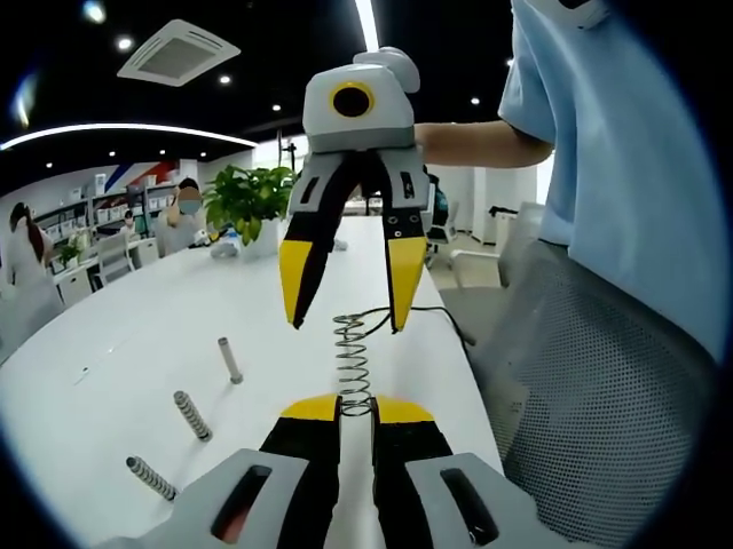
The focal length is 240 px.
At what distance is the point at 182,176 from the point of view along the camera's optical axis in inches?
186.88

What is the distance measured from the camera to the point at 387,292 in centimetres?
47.3

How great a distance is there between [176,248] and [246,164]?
210.72 inches

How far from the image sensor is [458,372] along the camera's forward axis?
0.251m

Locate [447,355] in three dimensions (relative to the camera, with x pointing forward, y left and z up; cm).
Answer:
(28.2, -11.0, -8.9)

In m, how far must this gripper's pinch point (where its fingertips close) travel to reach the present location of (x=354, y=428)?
0.104

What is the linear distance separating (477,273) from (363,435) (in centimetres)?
285.1

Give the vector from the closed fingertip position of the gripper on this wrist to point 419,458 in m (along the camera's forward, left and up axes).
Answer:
(-0.059, -0.014, 0.007)

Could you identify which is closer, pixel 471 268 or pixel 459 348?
pixel 459 348

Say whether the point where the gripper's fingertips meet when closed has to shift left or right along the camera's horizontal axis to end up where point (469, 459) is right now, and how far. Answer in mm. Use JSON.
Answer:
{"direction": "right", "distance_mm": 28}

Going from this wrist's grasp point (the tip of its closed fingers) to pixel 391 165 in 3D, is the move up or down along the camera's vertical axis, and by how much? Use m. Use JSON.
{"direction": "up", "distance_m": 0.140}

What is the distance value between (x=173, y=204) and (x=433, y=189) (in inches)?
69.43

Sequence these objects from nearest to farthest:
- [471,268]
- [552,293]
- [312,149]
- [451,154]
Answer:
[312,149] < [552,293] < [451,154] < [471,268]

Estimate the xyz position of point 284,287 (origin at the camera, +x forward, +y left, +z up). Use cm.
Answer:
(12.9, 4.2, -0.2)

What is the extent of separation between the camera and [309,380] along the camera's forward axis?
252mm

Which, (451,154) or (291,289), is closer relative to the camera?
(291,289)

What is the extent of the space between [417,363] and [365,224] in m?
1.212

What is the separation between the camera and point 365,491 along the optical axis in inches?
5.14

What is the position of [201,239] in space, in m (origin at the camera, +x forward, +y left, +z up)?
(1.066, 0.841, 0.239)

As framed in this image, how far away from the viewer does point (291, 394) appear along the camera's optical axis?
0.230 m

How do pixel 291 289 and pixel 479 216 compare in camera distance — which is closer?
pixel 291 289

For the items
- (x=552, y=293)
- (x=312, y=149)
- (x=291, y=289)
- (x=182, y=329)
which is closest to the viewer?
(x=291, y=289)

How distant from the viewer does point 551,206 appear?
0.192 metres

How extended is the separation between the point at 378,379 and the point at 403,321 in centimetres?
16.0

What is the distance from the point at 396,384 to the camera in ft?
0.794

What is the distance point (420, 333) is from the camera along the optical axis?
1.092ft

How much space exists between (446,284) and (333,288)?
217.5 centimetres
